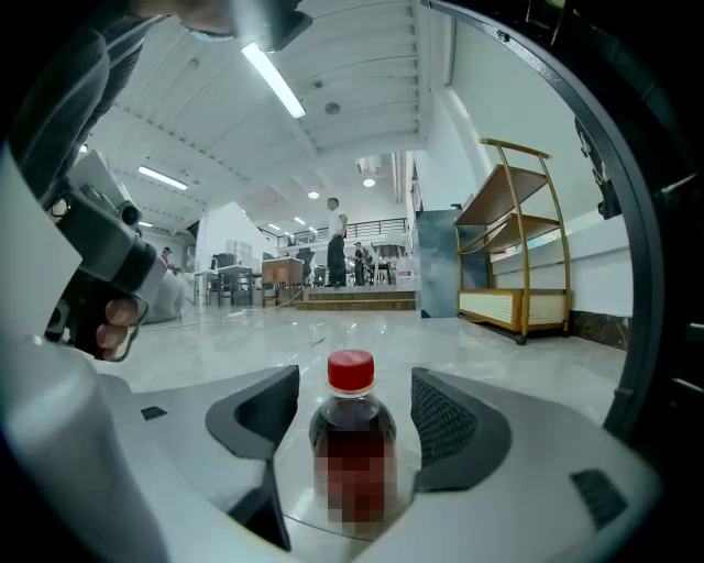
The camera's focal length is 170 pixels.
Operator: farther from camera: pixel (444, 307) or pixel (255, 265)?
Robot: Pixel (255, 265)
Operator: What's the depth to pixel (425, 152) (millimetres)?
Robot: 2404mm
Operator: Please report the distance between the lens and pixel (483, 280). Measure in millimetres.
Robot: 1026mm
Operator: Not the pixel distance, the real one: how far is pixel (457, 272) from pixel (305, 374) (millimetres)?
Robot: 1175mm
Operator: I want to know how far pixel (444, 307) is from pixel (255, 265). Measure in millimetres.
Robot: 4431mm
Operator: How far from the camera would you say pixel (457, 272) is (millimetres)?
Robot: 1080mm
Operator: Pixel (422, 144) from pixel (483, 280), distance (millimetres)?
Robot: 2704mm
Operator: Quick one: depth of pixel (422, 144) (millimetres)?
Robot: 2218mm
